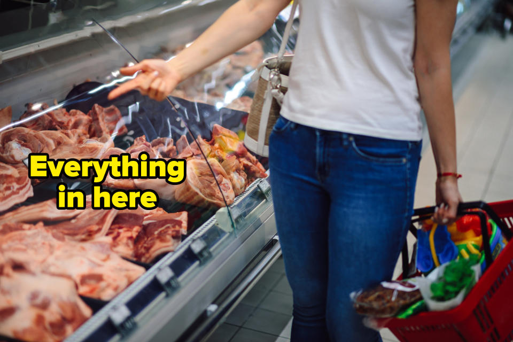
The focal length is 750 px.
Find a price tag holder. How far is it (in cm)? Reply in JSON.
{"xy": [122, 319], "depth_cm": 161.7}
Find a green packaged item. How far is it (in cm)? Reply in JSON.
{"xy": [455, 279], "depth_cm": 154.4}
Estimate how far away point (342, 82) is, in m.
1.560
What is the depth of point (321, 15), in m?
1.574
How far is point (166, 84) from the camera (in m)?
1.632
